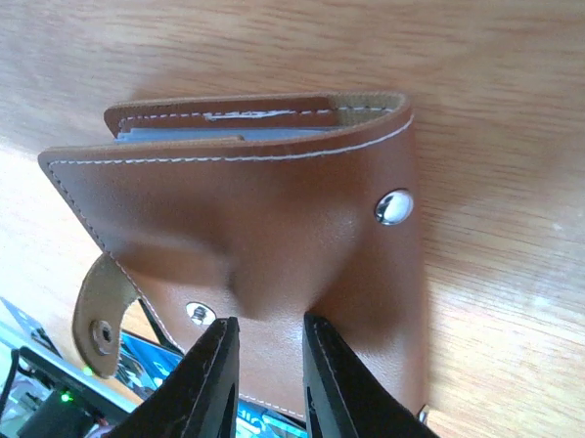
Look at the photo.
[INFO] planar TCP move to the card holder seen at (x=264, y=232) (metres; count right and up as positive): (+0.00, +0.03)
[INFO] the card holder seen at (x=264, y=232) camera range (metres): 0.07
